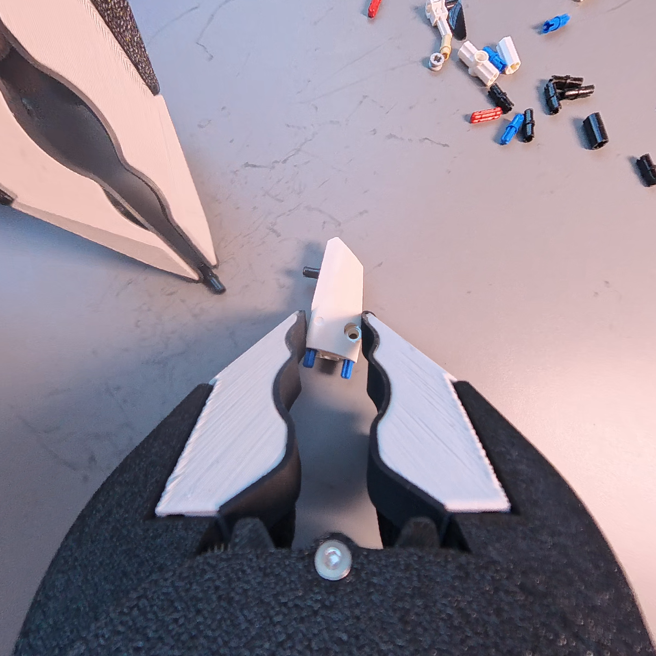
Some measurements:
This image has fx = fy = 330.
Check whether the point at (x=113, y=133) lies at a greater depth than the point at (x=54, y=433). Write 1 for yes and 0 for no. 0
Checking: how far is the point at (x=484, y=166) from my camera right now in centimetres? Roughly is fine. About 17 centimetres.
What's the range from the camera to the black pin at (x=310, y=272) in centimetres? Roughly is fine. About 16 centimetres.
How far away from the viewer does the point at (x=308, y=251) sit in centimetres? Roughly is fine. About 17 centimetres.
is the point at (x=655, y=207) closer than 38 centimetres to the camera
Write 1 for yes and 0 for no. 1
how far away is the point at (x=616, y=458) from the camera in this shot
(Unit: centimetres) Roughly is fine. About 14 centimetres.
